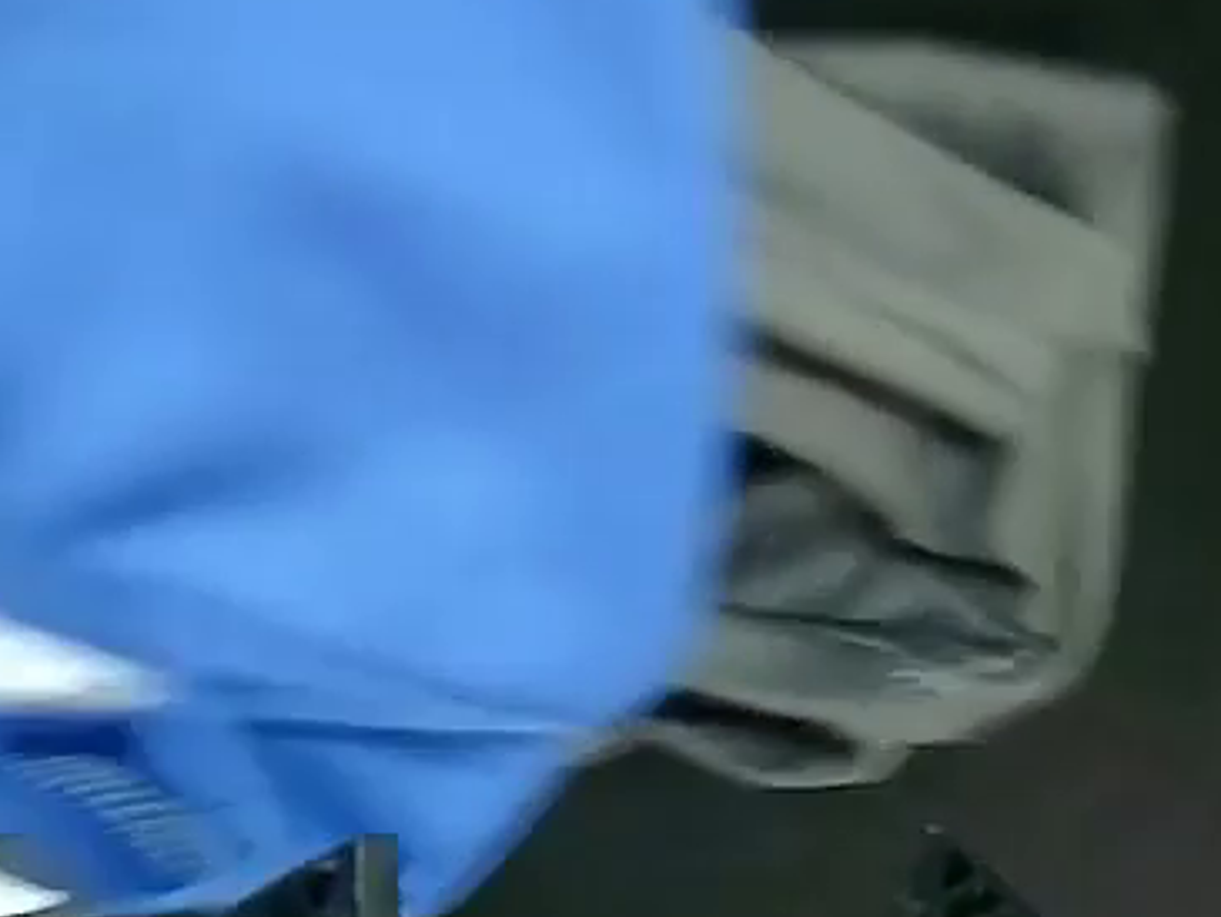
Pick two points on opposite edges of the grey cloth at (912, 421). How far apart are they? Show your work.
True size: about 9.1 cm
Opposite edges: (866, 776), (961, 53)
Size in the image = sqrt((961 - 866)^2 + (776 - 53)^2) = 729 px
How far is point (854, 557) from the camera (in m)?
0.19
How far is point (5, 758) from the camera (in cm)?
19.0
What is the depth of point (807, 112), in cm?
16.0
